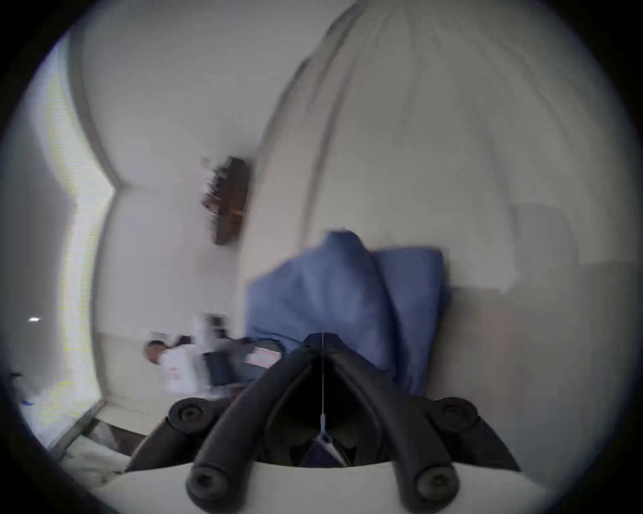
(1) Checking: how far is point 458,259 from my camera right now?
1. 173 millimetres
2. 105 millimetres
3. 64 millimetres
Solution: 2
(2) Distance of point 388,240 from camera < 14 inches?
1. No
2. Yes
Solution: 2
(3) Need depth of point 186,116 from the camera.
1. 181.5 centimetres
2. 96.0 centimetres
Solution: 2
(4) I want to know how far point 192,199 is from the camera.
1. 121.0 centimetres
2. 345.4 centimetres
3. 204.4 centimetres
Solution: 3
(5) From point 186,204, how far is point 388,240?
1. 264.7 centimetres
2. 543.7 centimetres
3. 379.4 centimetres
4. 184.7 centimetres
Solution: 1
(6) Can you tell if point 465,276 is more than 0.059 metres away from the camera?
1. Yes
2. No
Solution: 1
